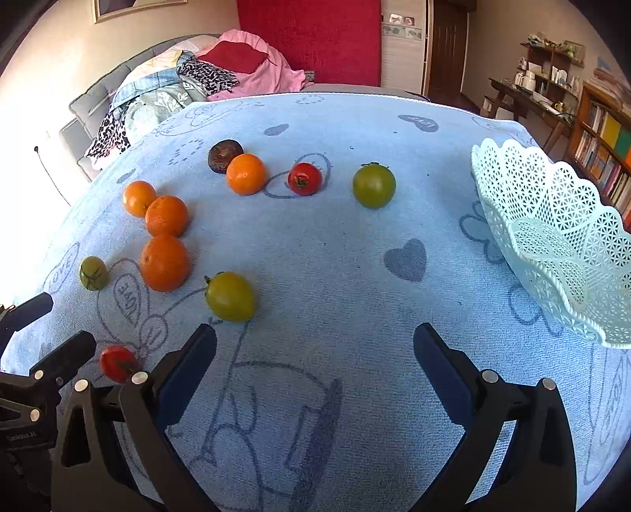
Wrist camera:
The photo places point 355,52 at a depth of 202 cm.
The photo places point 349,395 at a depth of 11 cm.
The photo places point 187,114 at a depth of 41 cm.
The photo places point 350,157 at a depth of 24 cm.
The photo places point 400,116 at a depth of 32 cm.
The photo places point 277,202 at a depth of 20 cm.
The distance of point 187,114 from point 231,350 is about 51 cm.
